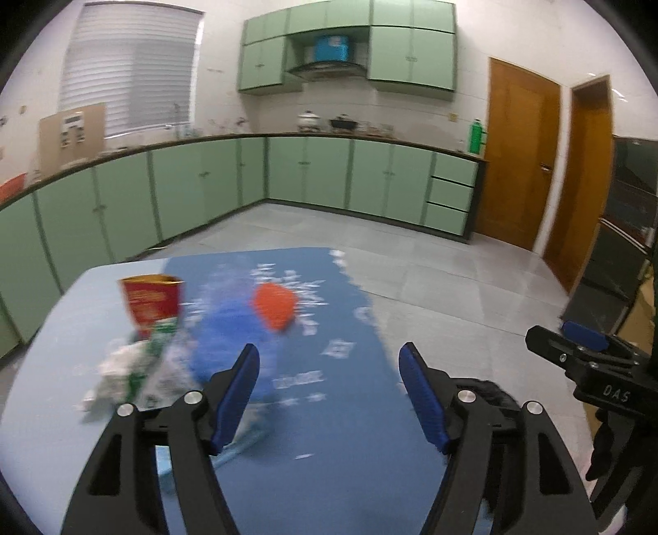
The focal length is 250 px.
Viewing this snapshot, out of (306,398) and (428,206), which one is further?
(428,206)

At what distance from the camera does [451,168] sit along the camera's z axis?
1756 millimetres

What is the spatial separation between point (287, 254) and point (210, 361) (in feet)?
1.000

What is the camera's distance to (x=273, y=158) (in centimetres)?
235.4

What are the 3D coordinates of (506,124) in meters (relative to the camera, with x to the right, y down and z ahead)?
(1.788, -1.568, 1.702)

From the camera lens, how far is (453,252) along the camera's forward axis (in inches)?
71.61

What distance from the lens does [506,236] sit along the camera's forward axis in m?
2.230

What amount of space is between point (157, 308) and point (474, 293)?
153.3cm

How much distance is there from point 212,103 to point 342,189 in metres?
1.720

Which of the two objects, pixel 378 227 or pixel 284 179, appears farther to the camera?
pixel 284 179

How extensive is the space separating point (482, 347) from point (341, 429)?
1042 millimetres

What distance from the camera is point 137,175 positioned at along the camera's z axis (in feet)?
3.880

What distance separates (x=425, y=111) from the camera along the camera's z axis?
2.000 metres

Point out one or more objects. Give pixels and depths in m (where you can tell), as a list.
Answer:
- blue tablecloth [329, 432]: 0.190 m
- red carton [151, 303]: 0.230 m
- orange foam net [274, 305]
- blue plastic bag [224, 329]

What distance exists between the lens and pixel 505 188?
2.027m

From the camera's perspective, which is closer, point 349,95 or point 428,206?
point 428,206

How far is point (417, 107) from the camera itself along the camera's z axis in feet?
6.593

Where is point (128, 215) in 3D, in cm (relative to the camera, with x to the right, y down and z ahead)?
(-131.8, -42.1, 121.6)
